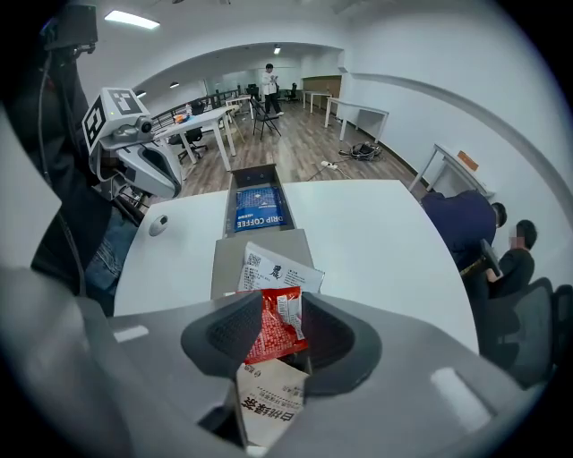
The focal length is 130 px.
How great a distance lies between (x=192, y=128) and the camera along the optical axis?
1210mm

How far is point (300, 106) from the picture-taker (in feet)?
16.741

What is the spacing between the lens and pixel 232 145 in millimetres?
1958

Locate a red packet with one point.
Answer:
[274, 326]

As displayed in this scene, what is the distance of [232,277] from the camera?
5.60 inches

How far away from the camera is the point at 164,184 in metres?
0.140

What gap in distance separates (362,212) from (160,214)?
0.525m

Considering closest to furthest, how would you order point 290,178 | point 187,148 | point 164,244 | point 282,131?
point 164,244 → point 290,178 → point 187,148 → point 282,131

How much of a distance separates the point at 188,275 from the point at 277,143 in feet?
8.874

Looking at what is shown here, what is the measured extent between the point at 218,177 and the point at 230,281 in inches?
76.81

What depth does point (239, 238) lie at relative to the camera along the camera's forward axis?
17.1 cm

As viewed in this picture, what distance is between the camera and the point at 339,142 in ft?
7.745

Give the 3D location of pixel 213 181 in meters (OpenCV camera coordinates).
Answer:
(-0.958, -0.610, 1.700)

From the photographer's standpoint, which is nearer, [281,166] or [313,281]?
[313,281]

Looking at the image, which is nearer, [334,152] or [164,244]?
[164,244]

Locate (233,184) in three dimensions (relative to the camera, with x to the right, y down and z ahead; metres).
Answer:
(-0.113, -0.093, 0.291)

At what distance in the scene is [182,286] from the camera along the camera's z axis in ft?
0.646

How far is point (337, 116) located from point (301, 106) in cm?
264.7
